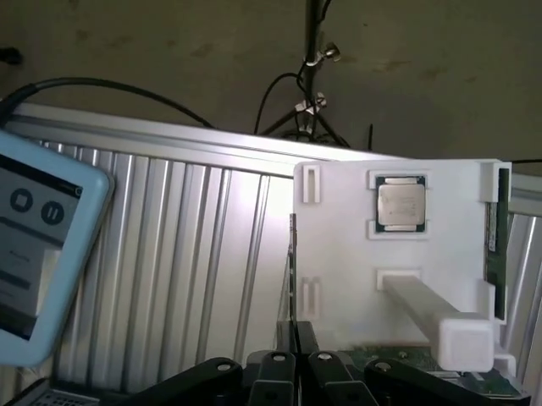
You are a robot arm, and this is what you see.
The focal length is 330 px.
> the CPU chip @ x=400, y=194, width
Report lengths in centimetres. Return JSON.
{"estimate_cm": 4.3}
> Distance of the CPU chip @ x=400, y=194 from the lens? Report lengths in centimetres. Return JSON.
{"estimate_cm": 30.7}
